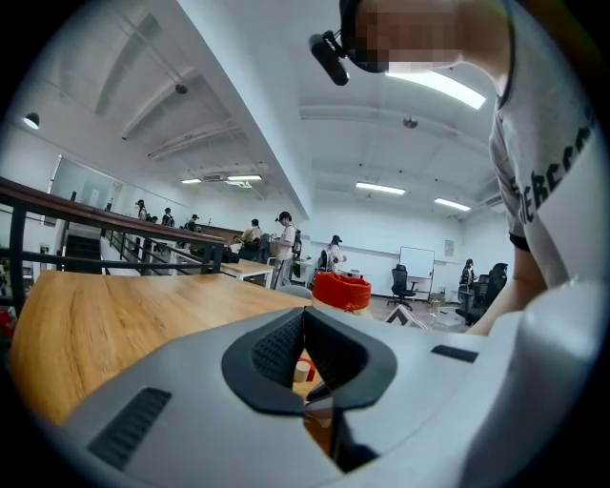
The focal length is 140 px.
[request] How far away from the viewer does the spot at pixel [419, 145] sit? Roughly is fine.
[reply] about 207 centimeters
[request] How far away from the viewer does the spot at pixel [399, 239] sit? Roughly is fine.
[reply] about 399 centimeters
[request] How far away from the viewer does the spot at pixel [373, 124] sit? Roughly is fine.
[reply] about 189 centimeters
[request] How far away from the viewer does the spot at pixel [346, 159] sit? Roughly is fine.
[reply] about 313 centimeters
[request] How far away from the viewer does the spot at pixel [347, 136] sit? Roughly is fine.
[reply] about 245 centimeters
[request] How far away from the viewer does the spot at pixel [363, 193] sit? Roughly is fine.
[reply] about 413 centimeters
